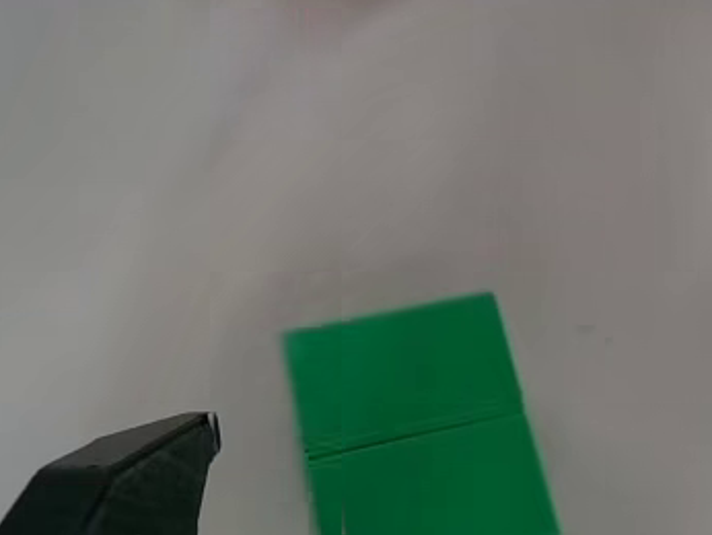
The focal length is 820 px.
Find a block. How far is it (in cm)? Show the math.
Location: (418, 464)
Edges: (311, 490), (536, 443)
Size in the image = √((536 - 311)² + (490 - 443)²) = 230 px
Physical size ≈ 3.1 cm
Distance from the camera = focal length × physical size / size in the image = 820 × 3.1 / 230 = 11.1 cm
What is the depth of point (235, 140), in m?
0.163
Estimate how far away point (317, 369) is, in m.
0.117
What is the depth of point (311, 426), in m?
0.113
